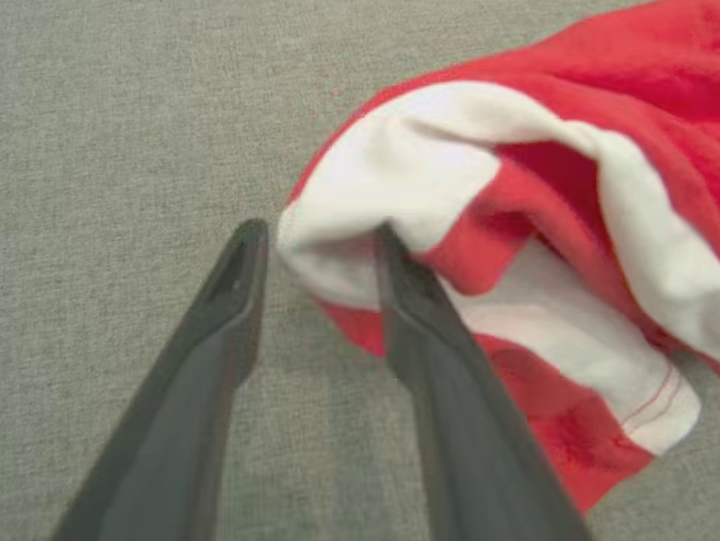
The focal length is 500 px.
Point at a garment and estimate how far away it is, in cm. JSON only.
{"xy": [665, 163], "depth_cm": 9.2}
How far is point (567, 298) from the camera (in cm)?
12.0
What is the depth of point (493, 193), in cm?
8.3
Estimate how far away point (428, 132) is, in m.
0.09
